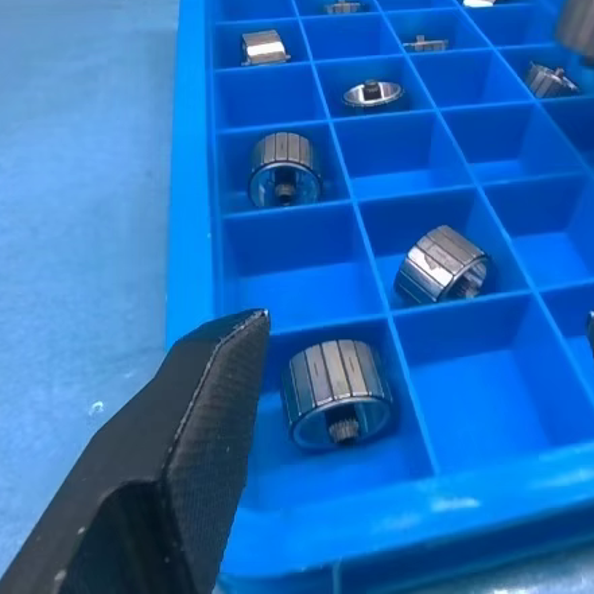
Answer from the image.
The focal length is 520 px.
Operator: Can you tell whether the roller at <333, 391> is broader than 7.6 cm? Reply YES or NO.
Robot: NO
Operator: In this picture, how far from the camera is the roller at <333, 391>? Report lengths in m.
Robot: 0.158 m
